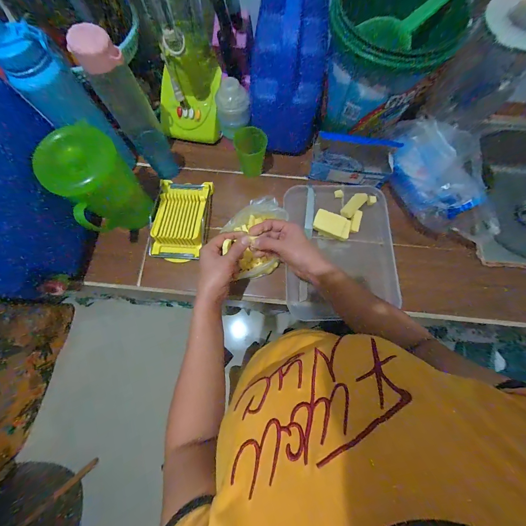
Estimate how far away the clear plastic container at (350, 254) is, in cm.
52.8
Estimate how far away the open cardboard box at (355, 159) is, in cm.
54.0
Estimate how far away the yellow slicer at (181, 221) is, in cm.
53.7
